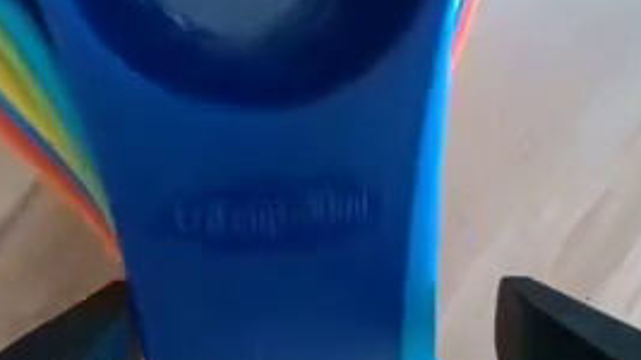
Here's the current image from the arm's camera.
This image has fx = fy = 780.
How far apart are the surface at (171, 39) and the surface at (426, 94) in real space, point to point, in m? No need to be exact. 0.03 m
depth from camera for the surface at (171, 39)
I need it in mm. 100 mm
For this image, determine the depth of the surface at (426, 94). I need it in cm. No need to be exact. 10 cm
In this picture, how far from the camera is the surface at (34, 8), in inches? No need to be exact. 4 in
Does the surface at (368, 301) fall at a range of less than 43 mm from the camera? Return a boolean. False
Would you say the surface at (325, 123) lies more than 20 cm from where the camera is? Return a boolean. False
